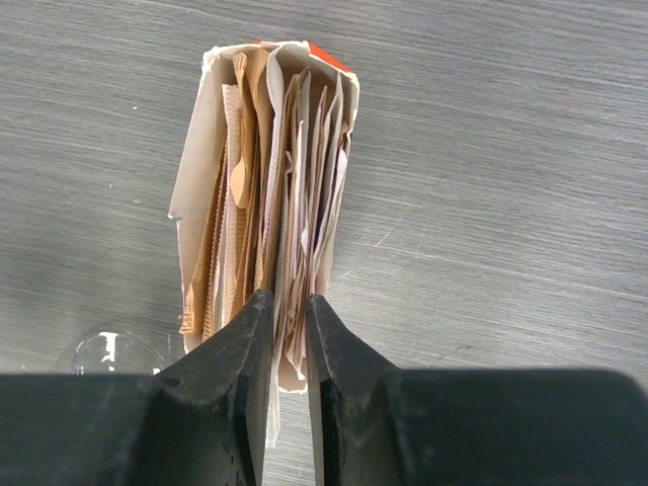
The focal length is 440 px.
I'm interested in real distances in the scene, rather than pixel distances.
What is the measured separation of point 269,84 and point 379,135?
0.144 m

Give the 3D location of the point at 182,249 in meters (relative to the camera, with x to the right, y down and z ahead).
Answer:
(-0.057, 0.003, 0.172)

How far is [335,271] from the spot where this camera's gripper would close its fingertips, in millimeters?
165

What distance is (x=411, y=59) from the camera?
278 millimetres

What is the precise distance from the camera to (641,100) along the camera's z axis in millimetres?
281

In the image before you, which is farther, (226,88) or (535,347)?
(535,347)

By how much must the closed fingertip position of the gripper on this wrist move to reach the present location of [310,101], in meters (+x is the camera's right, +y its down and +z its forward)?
(0.007, -0.074, 0.019)

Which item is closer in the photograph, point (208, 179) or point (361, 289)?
point (208, 179)

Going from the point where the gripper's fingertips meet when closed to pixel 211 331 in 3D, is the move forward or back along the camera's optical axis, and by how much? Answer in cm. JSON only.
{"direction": "forward", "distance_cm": 2.9}

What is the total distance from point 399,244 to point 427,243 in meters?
0.019

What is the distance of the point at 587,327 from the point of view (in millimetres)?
317

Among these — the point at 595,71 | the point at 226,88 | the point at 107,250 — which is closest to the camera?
the point at 226,88

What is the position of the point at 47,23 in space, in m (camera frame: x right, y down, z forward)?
(-0.184, -0.146, 0.278)

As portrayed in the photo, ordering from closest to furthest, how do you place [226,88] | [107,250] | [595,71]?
[226,88], [595,71], [107,250]

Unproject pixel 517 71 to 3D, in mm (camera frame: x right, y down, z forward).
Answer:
(119, -106, 278)

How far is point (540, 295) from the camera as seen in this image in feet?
1.025

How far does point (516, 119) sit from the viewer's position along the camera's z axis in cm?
28.5

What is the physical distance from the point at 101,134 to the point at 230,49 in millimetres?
181

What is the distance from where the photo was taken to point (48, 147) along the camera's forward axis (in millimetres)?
298

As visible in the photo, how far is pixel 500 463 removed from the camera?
0.102ft

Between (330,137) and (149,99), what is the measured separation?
177 millimetres

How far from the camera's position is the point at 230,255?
172 mm

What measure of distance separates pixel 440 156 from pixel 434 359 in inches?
5.79

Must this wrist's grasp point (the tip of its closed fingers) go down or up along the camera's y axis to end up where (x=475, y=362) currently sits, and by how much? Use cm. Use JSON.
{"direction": "down", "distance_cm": 6.8}

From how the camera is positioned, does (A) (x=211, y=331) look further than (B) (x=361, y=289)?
No

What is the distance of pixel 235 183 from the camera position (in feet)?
0.542
